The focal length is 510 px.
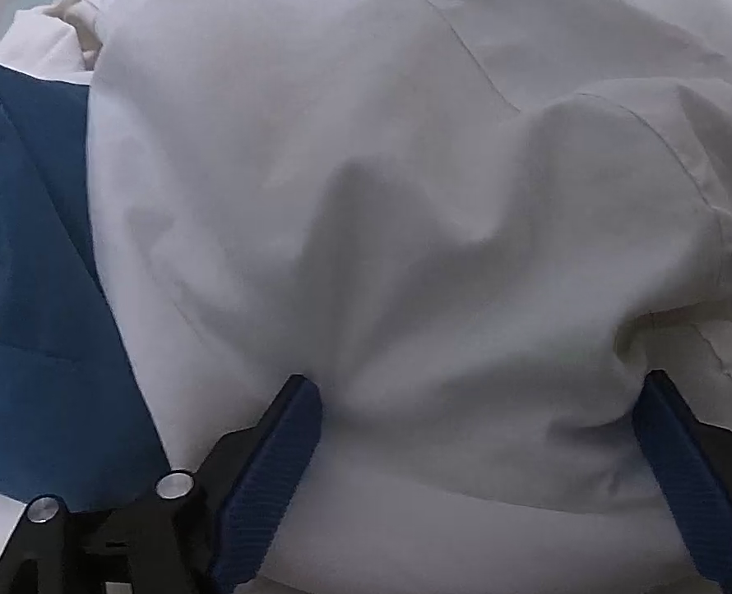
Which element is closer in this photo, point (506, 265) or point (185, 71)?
point (506, 265)

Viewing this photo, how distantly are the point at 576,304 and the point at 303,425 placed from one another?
5.5 centimetres

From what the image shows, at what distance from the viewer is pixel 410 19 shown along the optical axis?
12.8cm

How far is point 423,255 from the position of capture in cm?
9.3

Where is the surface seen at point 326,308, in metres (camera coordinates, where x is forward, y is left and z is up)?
(0.098, 0.008, -0.002)

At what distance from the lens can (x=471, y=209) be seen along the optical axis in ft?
0.303

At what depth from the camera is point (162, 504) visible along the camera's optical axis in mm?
74

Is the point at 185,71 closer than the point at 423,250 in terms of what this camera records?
No

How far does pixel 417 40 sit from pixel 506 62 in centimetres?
2.4

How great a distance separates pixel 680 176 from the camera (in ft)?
0.260

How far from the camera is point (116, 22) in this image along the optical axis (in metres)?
0.137

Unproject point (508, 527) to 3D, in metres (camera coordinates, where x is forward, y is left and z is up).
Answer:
(0.086, -0.025, -0.044)

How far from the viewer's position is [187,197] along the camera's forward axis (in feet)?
0.350

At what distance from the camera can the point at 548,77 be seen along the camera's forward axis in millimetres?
115

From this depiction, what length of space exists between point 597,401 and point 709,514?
3.0cm

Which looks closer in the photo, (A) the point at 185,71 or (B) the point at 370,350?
(B) the point at 370,350

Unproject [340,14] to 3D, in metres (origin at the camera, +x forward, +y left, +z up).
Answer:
(0.131, 0.011, 0.080)

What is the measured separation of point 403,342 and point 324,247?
0.076 ft

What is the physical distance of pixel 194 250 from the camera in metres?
0.102

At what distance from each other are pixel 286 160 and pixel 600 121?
6.5 centimetres

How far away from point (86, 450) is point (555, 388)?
0.302ft
